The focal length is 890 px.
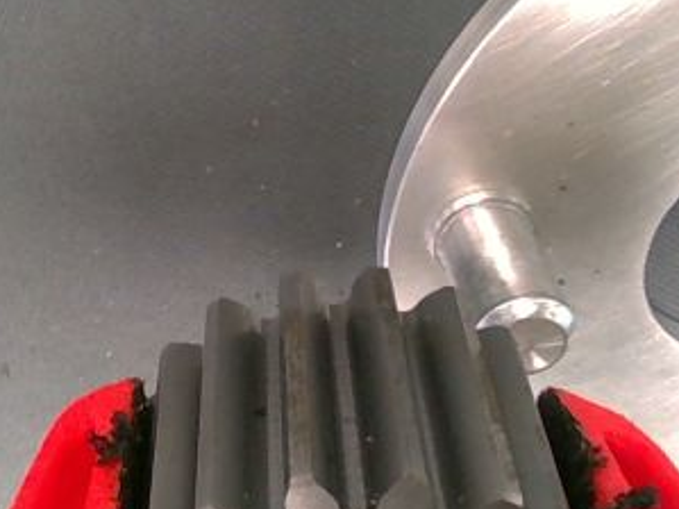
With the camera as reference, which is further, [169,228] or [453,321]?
[169,228]

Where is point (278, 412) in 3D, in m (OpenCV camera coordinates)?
(-0.006, 0.014, 0.080)

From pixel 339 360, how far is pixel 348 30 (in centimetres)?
6.0

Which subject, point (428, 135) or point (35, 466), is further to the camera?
point (428, 135)

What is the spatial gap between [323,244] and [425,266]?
1.7 cm

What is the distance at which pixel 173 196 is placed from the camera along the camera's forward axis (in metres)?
0.141

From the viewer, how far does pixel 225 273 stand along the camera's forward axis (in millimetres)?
151

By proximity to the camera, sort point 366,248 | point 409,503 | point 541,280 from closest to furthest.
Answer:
1. point 409,503
2. point 541,280
3. point 366,248

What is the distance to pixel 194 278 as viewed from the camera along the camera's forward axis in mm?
151

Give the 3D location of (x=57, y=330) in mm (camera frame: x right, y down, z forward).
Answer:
(-50, 14, 155)

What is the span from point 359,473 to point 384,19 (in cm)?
7.3

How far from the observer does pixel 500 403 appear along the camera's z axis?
85 millimetres

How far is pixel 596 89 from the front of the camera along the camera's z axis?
0.132 m

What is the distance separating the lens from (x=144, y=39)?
124mm

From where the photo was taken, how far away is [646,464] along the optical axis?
8.2 centimetres

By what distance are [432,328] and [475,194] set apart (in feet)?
0.183

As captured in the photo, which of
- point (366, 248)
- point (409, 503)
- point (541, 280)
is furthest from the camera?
point (366, 248)

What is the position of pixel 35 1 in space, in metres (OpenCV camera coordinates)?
(-0.043, -0.036, 0.119)

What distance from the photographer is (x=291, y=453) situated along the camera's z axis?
0.074 meters

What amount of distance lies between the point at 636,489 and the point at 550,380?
0.089 metres

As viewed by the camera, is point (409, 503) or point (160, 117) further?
point (160, 117)

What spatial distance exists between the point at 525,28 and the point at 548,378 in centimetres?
7.0

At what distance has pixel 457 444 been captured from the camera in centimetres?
7.9
